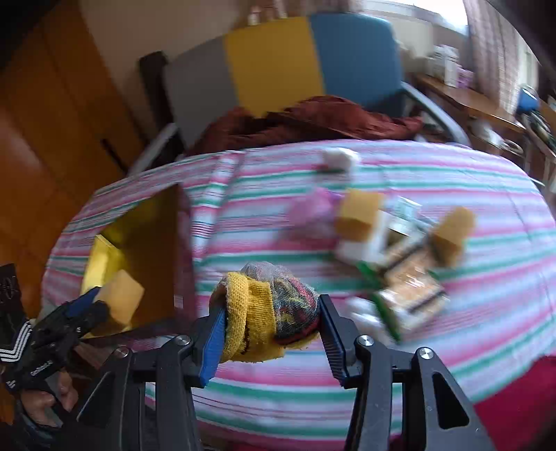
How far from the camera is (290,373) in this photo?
20.5 centimetres

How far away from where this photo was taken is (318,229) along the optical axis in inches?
11.39

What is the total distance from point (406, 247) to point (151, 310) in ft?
1.265

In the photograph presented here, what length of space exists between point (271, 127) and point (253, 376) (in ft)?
1.904

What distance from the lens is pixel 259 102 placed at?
805mm

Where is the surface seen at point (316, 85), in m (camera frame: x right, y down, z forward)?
(0.185, -0.664, 0.711)

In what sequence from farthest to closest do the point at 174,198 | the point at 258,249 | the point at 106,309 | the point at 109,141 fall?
the point at 109,141 → the point at 174,198 → the point at 258,249 → the point at 106,309

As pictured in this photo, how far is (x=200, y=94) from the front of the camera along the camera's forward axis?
2.618 feet

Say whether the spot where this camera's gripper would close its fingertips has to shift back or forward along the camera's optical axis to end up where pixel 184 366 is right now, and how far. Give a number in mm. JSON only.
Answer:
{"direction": "back", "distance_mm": 65}

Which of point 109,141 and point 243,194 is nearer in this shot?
point 243,194

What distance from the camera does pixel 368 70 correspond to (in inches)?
24.00

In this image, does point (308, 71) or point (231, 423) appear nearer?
point (231, 423)

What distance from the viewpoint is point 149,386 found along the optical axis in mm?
219

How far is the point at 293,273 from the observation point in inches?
10.98

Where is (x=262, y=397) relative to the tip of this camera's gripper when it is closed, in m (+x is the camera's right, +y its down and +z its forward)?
(-0.013, 0.138, 0.064)

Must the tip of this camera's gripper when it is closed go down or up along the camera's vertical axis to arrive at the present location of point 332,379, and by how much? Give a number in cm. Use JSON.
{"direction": "down", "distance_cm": 11.2}

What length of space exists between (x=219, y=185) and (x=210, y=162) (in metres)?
0.105

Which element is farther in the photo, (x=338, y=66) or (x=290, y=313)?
(x=338, y=66)

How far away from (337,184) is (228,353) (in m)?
0.329

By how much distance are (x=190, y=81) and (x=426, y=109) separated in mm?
1029

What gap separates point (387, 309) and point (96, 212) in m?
0.885

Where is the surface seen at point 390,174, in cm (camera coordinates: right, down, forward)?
(21.8, -12.7, 34.1)

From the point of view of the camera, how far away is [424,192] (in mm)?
301

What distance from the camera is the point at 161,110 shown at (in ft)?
3.023

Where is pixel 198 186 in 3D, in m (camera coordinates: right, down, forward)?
(-0.166, -0.125, 0.444)

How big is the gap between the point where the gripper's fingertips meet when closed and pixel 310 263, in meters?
0.160

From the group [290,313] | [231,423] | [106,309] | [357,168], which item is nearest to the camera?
[290,313]
